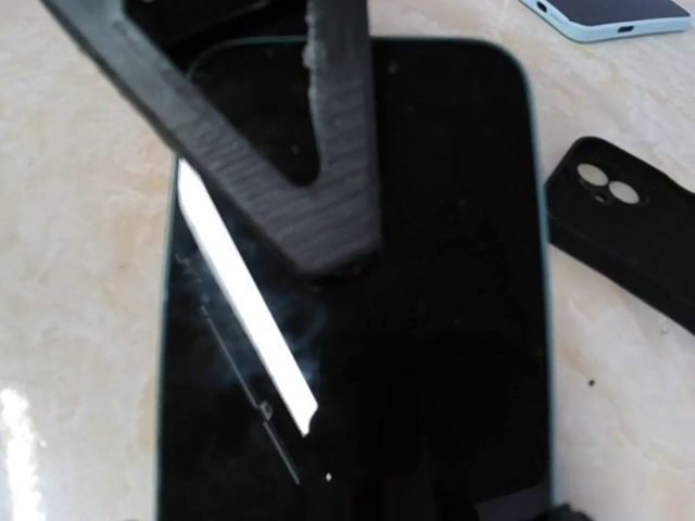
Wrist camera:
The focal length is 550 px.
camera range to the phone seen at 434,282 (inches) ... 3.8
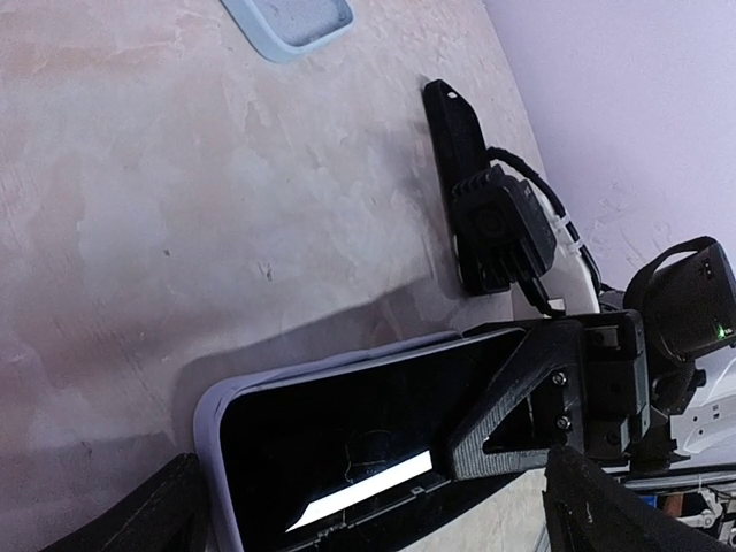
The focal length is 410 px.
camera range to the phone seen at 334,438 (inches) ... 4.5
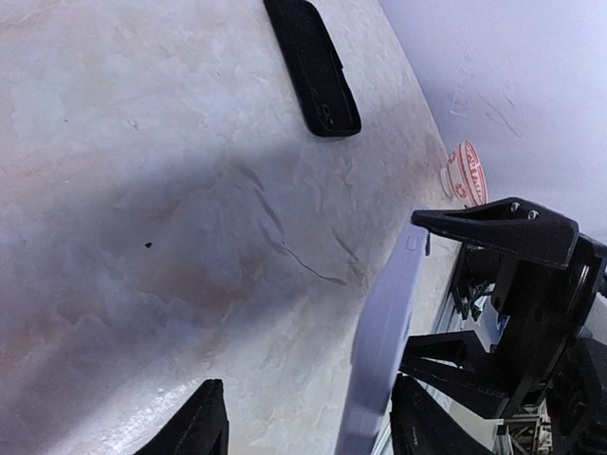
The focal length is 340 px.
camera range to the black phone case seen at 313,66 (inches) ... 10.9
